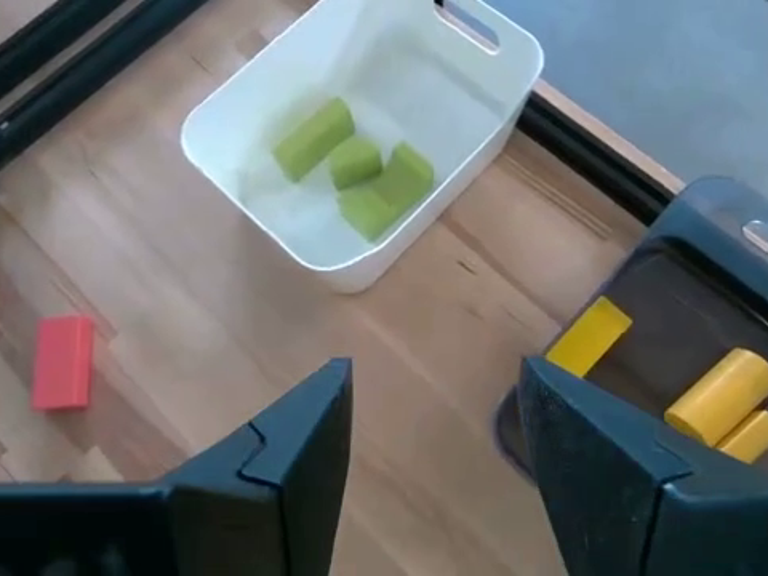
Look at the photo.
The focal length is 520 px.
Question: Verify: TCP axis passes within 29 mm of the white bin near (x=349, y=152).
Options: No | Yes
Answer: No

Question: side-to-side offset of the dark grey bin near (x=743, y=346) from fingertips
Options: right: 214 mm | left: 214 mm
Answer: right: 214 mm

Question: How much more must the gripper move forward for its fingers to be level with the white bin near (x=349, y=152)?
Options: 128 mm | 89 mm | 267 mm | 185 mm
Answer: 267 mm

Question: How much more forward travel do the fingers need to be level with the dark grey bin near (x=743, y=346)?
Options: 200 mm | 97 mm
Answer: 200 mm

